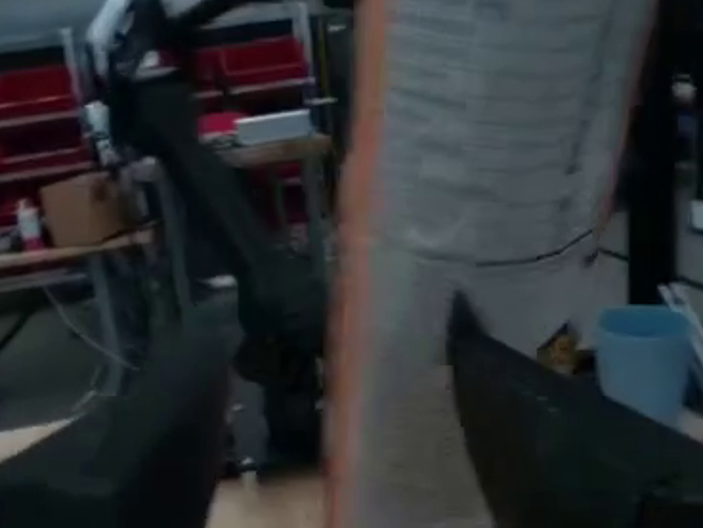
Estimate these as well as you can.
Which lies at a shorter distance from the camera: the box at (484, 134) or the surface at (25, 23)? The box at (484, 134) is closer to the camera.
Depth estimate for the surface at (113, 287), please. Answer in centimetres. About 298.0 centimetres.
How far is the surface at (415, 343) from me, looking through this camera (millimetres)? Somewhere near 114 millimetres.
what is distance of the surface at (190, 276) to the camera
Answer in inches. Roughly 108.0 inches from the viewpoint.
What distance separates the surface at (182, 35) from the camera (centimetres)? I'd say 53.0 centimetres.
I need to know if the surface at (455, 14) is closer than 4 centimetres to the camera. no
